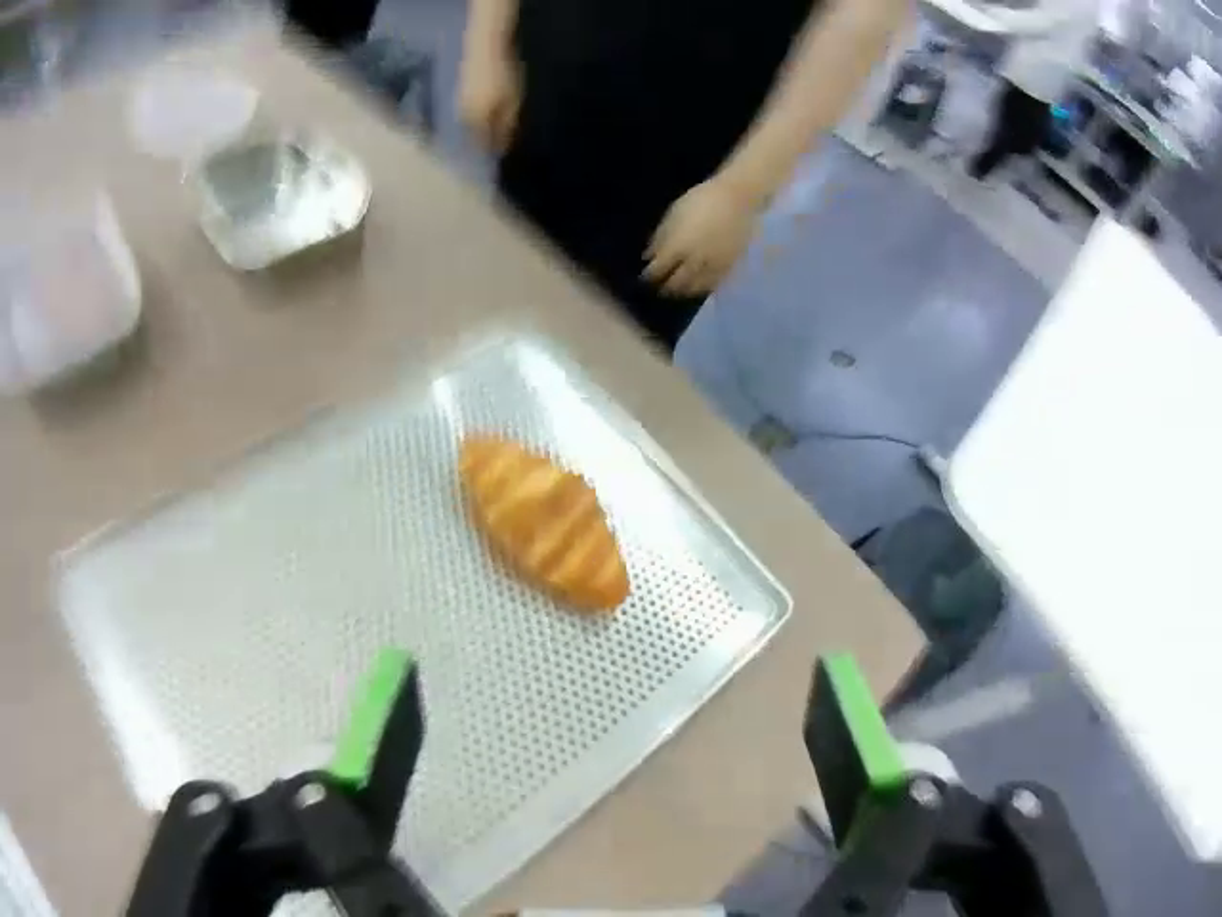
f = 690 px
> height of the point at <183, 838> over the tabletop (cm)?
Roughly 31.0 centimeters
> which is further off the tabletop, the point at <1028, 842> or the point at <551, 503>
The point at <1028, 842>
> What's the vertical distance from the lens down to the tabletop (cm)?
Roughly 41.2 centimeters
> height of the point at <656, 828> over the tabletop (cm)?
Roughly 0.0 centimeters
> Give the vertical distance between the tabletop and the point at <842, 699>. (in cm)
Roughly 30.8 centimeters
